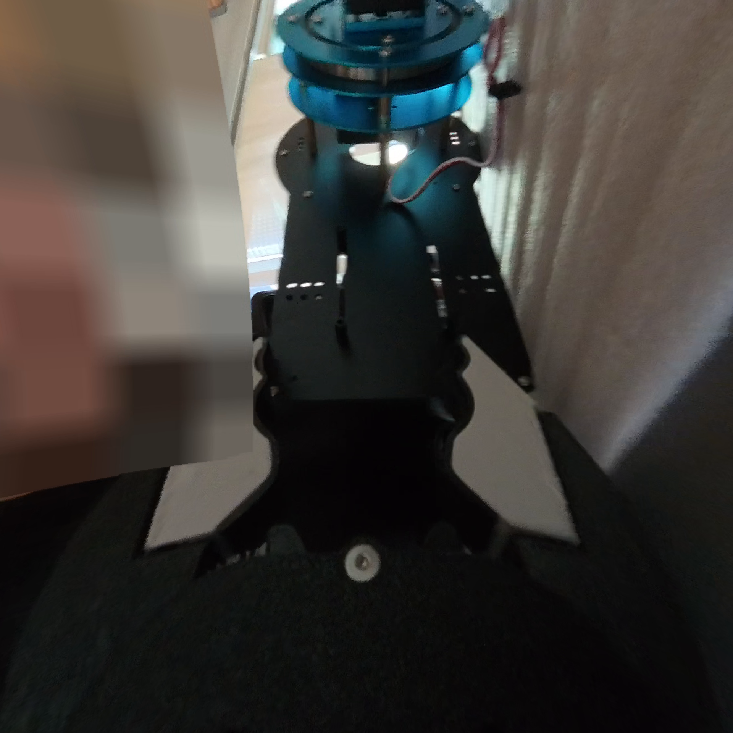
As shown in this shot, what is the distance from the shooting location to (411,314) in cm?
16.6

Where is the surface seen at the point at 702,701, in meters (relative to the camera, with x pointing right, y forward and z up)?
(0.045, 0.041, -0.045)

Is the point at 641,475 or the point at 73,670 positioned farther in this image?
the point at 641,475

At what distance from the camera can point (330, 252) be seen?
189 millimetres

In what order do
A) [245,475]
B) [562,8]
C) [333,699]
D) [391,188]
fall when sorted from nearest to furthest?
[333,699]
[245,475]
[562,8]
[391,188]

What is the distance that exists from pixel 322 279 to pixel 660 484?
163 millimetres

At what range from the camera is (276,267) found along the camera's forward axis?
2.254m

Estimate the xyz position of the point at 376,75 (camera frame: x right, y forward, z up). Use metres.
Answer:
(0.005, 0.162, 0.153)

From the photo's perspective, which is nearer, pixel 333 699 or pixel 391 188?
pixel 333 699

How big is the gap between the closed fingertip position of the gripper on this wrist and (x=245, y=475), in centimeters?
9.5

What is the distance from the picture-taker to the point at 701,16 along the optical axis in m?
0.049

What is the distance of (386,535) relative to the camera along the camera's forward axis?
7.76 inches

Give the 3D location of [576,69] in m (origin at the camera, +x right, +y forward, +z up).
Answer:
(0.060, 0.087, 0.084)

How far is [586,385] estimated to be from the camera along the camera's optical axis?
0.094 metres

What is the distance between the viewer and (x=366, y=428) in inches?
6.84

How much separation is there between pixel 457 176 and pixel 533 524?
231 millimetres

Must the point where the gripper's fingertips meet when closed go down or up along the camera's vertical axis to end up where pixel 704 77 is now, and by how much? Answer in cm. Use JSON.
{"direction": "up", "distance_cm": 3.2}

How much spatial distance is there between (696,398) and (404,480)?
14.4 centimetres

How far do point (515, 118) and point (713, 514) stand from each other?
0.555 feet

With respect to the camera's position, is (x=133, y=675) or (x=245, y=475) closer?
(x=133, y=675)

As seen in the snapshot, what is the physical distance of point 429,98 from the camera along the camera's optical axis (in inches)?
7.18

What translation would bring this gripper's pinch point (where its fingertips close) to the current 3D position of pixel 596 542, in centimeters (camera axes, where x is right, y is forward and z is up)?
(4.4, -9.4, -4.8)

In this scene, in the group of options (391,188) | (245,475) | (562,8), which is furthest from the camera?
(391,188)

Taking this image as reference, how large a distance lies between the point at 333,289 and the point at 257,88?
3801 millimetres

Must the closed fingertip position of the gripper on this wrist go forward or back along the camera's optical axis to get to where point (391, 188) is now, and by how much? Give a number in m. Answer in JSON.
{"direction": "forward", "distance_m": 0.061}

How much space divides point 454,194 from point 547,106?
0.105 m

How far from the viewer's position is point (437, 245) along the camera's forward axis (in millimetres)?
189
